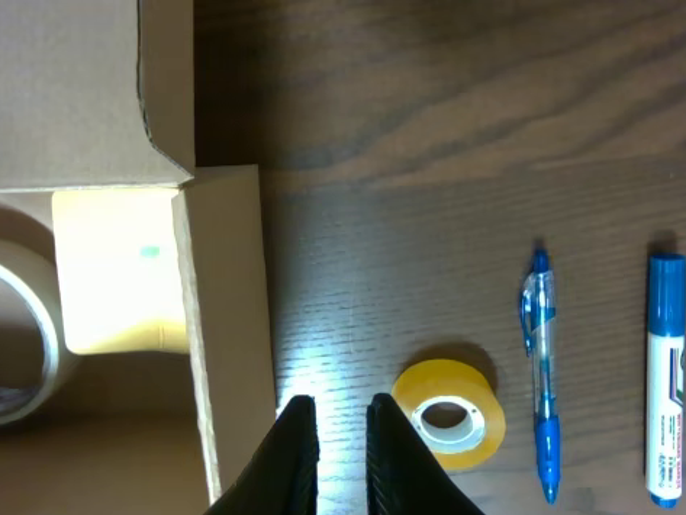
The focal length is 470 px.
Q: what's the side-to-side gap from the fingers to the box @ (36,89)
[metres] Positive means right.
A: -0.081
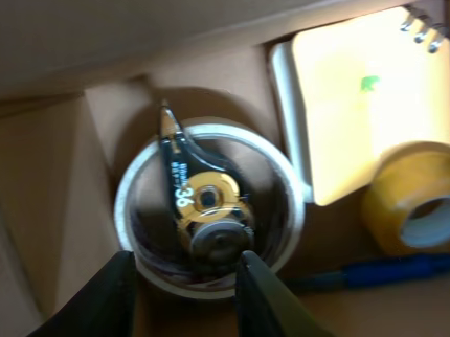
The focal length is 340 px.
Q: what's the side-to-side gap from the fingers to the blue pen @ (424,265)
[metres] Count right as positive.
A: 0.117
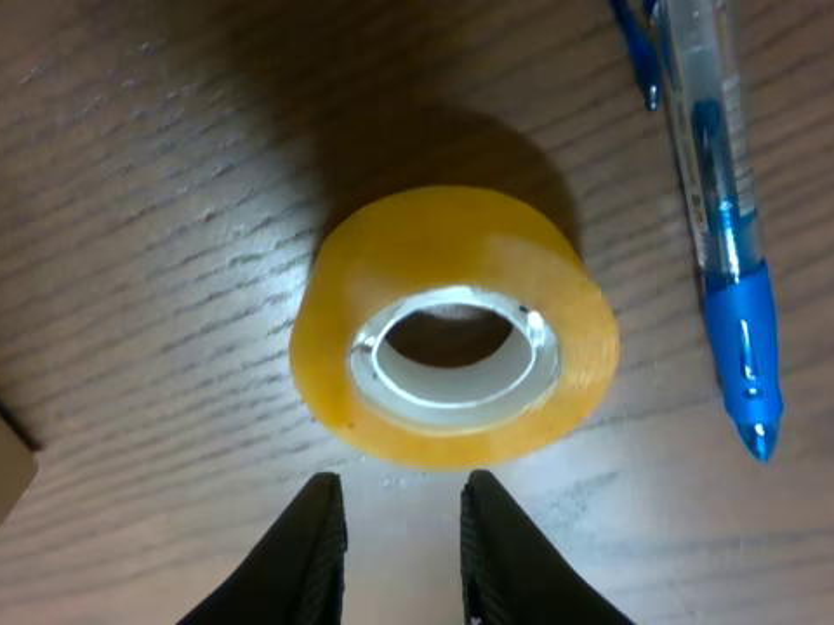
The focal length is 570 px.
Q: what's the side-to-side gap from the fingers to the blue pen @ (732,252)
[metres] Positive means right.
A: 0.059
